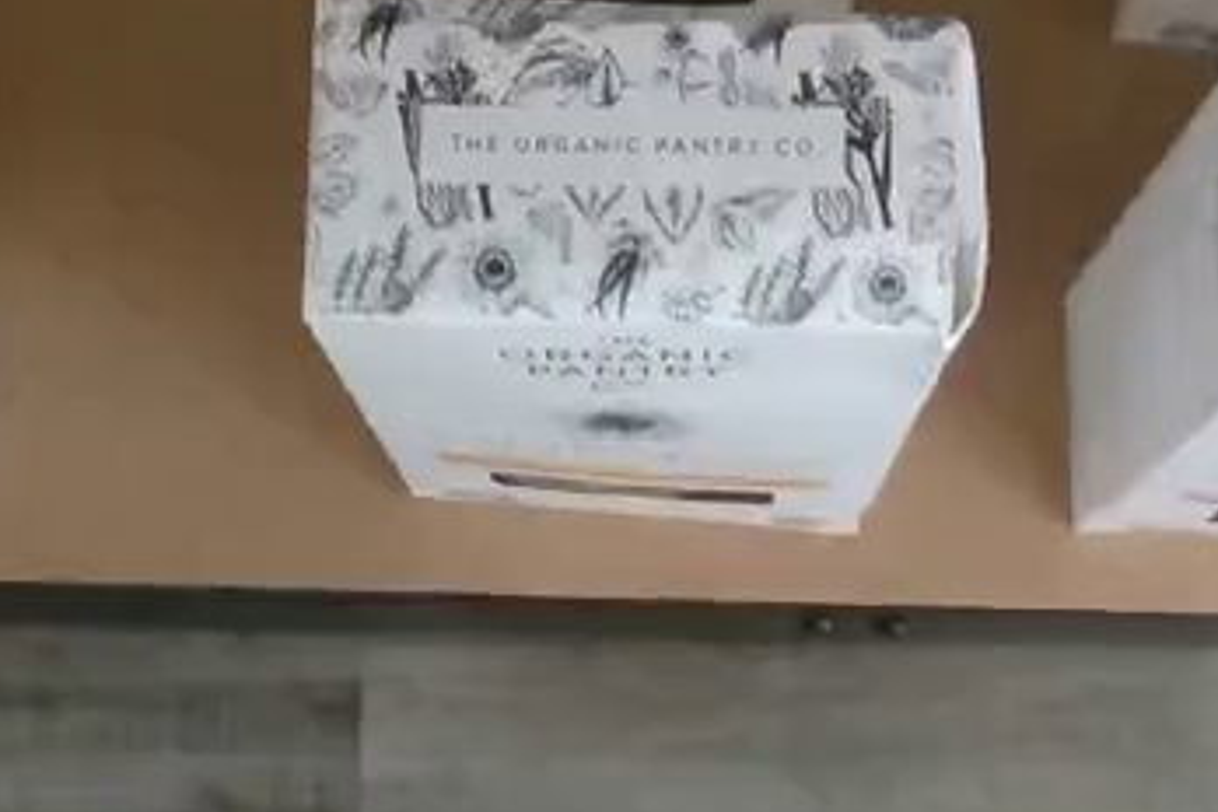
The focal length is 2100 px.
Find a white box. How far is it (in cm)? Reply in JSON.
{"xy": [642, 264], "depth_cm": 38.1}
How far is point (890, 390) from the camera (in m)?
0.416
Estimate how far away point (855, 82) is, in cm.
37.8
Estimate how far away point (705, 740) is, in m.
0.624
